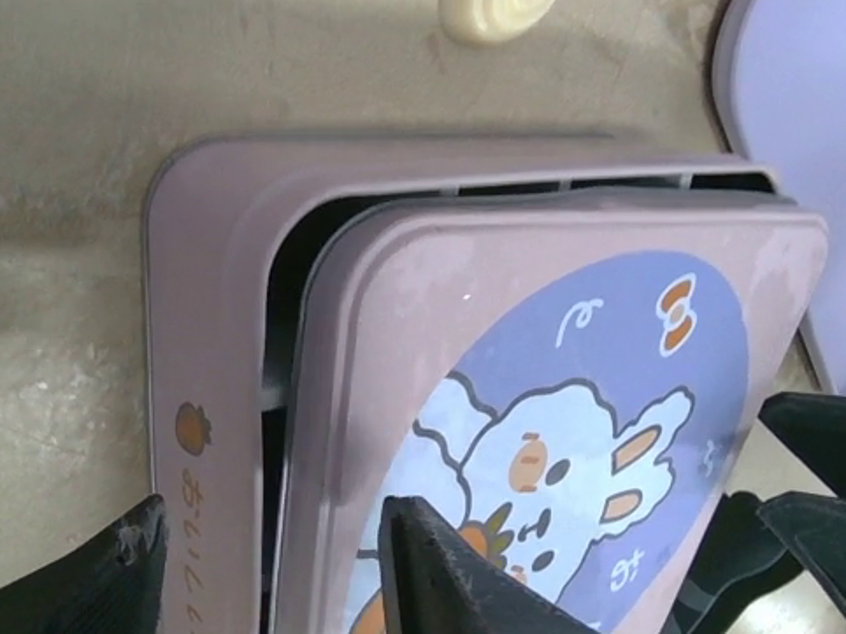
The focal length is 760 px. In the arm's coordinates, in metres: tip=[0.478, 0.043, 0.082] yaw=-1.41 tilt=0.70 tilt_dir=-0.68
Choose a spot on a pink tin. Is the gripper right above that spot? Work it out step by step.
Pink tin: pixel (471, 320)
Going straight down, the gripper lands at: (254, 479)
Offset right in the image ≈ 0.045 m
Offset up in the image ≈ 0.032 m
Image right, in the arm's axes = (cos(yaw), sin(yaw)) = (cos(-1.41), sin(-1.41)) = (0.160, -0.987)
Image up, in the arm's axes = (-sin(yaw), cos(yaw)) = (0.987, 0.160)
Move = offset right × image right + offset up × image up = 0.045 × (0.160, -0.987) + 0.032 × (0.987, 0.160) = (0.039, -0.039) m
Target = tip + move = (0.478, 0.043) + (0.039, -0.039) = (0.517, 0.004) m
Length of the move = √(0.039² + (-0.039)²) = 0.055 m
Lined up (within 0.02 m)? 0.055 ≥ 0.02, so no
